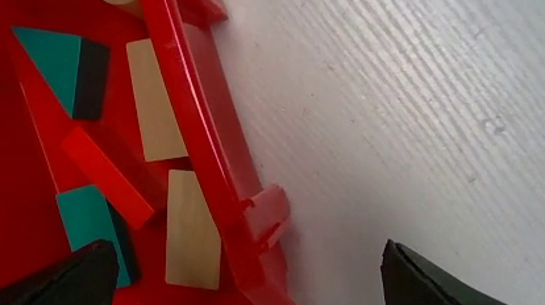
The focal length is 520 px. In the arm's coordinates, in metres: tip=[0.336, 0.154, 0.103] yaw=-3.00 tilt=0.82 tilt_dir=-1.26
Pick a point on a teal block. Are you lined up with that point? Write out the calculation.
Teal block: pixel (90, 220)
Spot straight below the gripper: (260, 242)
Offset right in the picture ~ -0.092 m
Offset up in the picture ~ -0.002 m
Picture right, in the arm's axes = (cos(yaw), sin(yaw)) = (cos(-3.00), sin(-3.00)) = (-0.990, -0.141)
Picture up, in the arm's axes = (-sin(yaw), cos(yaw)) = (0.141, -0.990)
Move = offset right * picture right + offset up * picture up = -0.092 * (-0.990, -0.141) + (-0.002) * (0.141, -0.990) = (0.091, 0.015) m
Goal = tip + move = (0.336, 0.154) + (0.091, 0.015) = (0.427, 0.169) m
Length of the move = sqrt(0.091**2 + 0.015**2) = 0.092 m
Lined up (within 0.02 m)? 0.092 >= 0.02, so no
